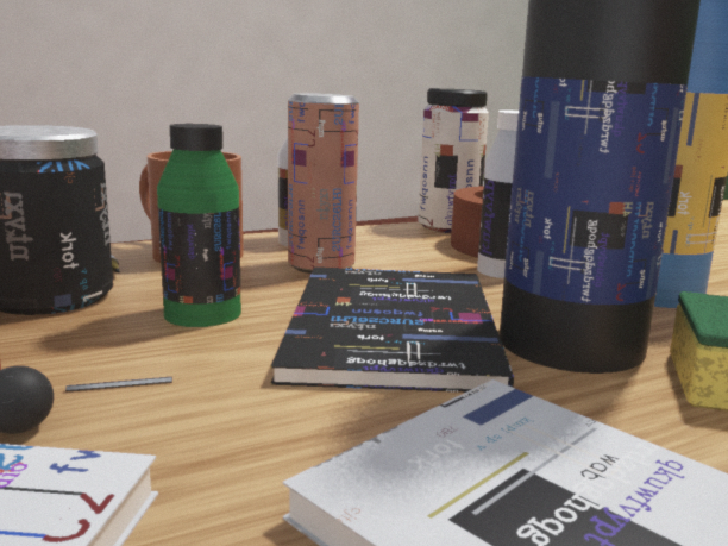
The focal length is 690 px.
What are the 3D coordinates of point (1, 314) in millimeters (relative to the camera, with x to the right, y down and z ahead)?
(-220, 25, 438)

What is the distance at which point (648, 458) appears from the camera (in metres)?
0.262

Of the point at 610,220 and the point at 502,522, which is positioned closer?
the point at 502,522

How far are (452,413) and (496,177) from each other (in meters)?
0.273

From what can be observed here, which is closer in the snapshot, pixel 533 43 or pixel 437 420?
pixel 437 420

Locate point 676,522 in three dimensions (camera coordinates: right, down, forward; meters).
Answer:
(0.104, 0.083, 0.224)

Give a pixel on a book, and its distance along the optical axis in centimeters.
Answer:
[391,333], 39.4 centimeters

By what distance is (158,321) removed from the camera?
432 mm

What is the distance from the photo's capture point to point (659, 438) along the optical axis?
1.004 ft

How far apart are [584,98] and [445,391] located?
0.163m

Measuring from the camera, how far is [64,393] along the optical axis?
340mm

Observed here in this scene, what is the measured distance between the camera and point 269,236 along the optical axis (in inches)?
25.59

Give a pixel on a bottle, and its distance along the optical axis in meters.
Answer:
(199, 230), 0.408 meters

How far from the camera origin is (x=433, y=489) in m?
0.241

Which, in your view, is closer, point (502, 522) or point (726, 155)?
point (502, 522)

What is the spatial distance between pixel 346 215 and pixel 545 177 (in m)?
0.202

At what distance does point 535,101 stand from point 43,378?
0.268m

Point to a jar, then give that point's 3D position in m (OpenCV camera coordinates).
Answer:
[41, 215], at (-0.188, -0.033, 0.417)

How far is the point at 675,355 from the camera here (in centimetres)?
38.1

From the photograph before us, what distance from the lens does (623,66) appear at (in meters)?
0.326
